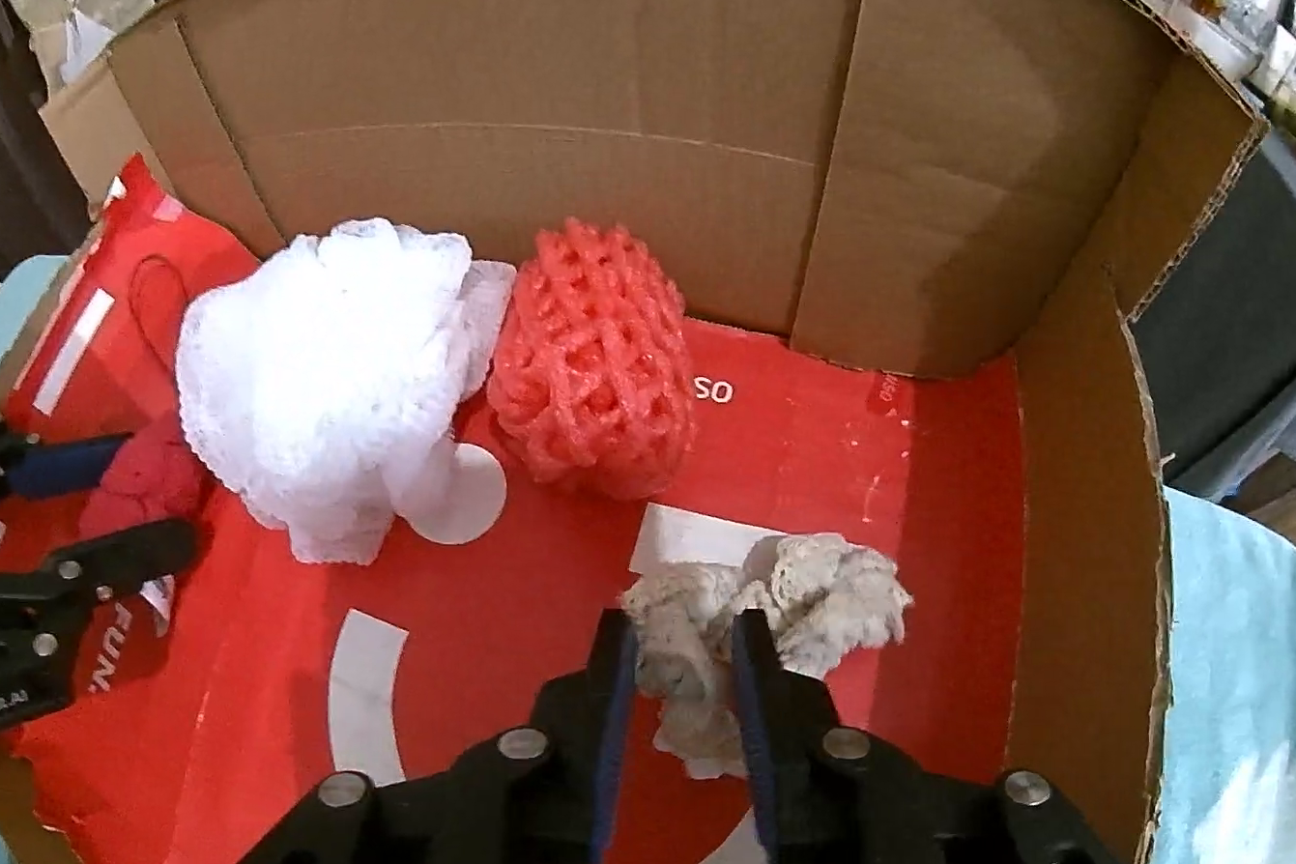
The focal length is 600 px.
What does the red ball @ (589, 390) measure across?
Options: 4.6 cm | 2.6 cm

4.6 cm

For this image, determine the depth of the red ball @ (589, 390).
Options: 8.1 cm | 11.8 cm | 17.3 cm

11.8 cm

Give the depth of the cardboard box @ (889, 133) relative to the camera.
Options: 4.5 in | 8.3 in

4.5 in

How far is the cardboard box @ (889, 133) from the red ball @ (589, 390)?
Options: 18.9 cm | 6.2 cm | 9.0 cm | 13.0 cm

9.0 cm

